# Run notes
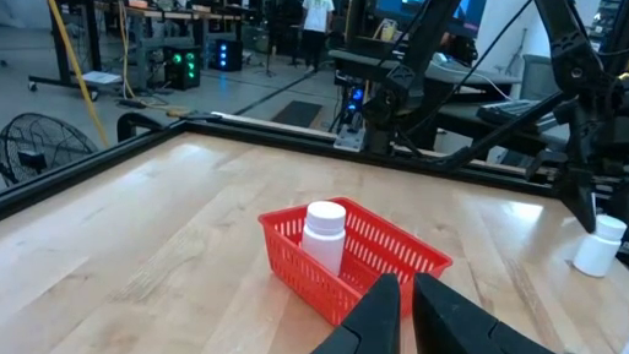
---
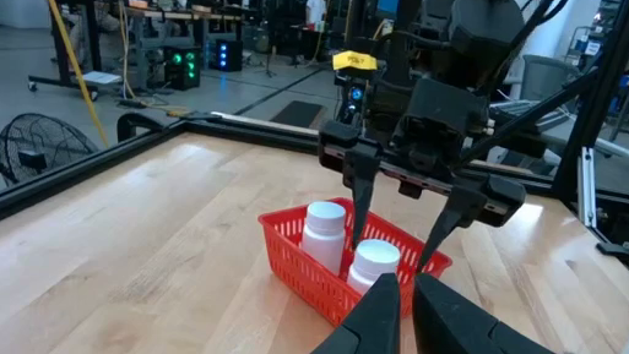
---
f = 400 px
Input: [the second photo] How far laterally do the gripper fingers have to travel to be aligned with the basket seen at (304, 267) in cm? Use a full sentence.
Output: The arm's lateral step to align the jaws with the basket seen at (304, 267) is 6.4cm left.
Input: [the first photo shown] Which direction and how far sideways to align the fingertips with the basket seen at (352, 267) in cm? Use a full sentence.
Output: Centering the tool tip on the basket seen at (352, 267) calls for a sideways translation of 2.6cm left.
